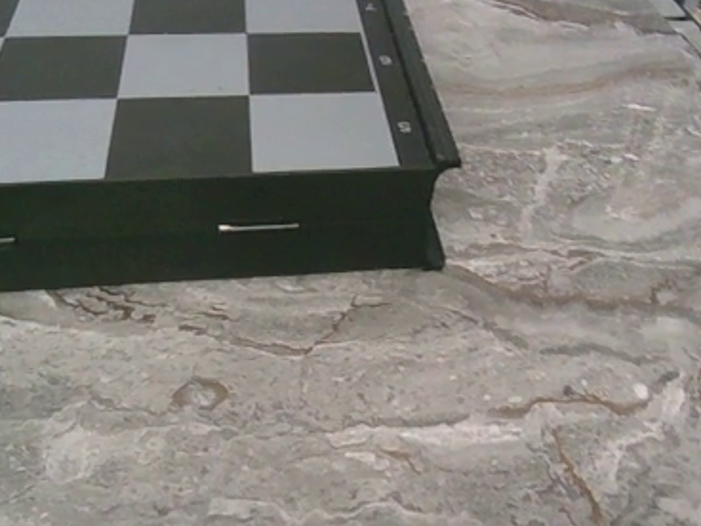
depth of point 393,159
No need to be exact.
about 215 mm
Checking: how far is point 593,202 from my camera right now? No need to be exact.
about 269 mm
Pick the farther one: point 206,40 or point 279,395.
point 206,40
Camera distance of point 580,458? No need to be exact.
about 190 mm
how far is it point 206,40 to point 580,458
No need to be exact.
about 181 mm
how far away is point 138,141 from point 120,298
No need to be exact.
about 47 mm
the depth at point 138,141? No need to be exact.
about 217 mm
